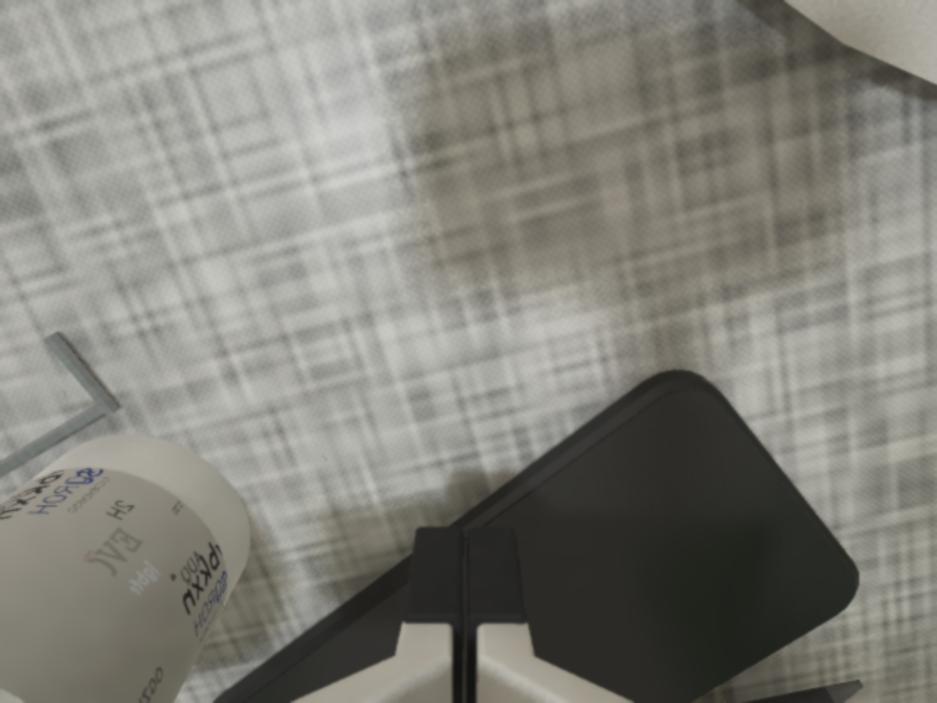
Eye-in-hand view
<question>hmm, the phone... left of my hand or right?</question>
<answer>right</answer>
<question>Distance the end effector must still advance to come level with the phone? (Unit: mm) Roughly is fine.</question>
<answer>20mm</answer>
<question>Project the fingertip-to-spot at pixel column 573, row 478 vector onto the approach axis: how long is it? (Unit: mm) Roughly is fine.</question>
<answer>20mm</answer>
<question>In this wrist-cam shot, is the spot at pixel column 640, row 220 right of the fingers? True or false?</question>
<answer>true</answer>
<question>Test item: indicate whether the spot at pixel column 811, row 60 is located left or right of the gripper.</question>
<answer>right</answer>
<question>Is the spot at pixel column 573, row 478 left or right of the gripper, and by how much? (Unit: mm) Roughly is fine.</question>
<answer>right 23mm</answer>
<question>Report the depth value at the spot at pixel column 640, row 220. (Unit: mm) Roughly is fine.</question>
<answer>120mm</answer>
